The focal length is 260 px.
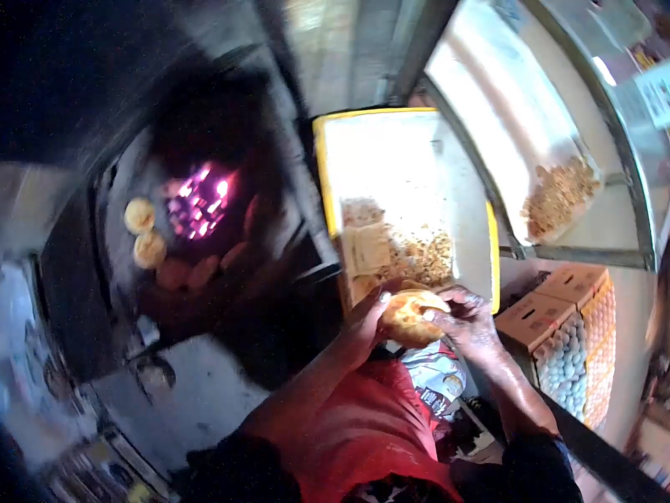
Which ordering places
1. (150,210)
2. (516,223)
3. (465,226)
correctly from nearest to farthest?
(516,223) → (150,210) → (465,226)

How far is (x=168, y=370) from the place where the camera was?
3.477ft

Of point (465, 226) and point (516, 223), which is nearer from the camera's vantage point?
point (516, 223)

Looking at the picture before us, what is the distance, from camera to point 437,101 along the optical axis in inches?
20.22

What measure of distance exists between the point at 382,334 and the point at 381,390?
0.948 feet

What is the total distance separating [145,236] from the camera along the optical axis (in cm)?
55.6

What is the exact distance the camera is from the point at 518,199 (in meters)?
0.505

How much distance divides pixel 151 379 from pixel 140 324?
0.897 m

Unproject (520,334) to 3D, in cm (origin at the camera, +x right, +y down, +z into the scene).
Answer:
(73.3, 33.3, 79.1)

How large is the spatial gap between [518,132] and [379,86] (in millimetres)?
400

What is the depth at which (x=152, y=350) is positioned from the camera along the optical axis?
3.357 ft

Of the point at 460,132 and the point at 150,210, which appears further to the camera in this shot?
the point at 150,210

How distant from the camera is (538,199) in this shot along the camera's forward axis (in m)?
0.510

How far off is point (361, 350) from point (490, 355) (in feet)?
0.619

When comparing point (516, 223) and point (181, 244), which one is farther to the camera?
point (181, 244)

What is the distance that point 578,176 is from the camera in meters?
0.484

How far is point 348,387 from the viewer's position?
1.870 feet

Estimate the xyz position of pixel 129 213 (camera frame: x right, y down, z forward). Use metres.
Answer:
(-0.577, -0.106, 0.543)

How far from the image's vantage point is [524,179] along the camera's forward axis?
503mm

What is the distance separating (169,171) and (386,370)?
843 mm

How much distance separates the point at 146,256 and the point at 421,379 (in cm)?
112.3

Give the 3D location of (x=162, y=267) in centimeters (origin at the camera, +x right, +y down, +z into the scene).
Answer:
(-46.5, 3.9, 57.7)

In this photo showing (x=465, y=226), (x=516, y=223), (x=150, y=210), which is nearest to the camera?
(x=516, y=223)
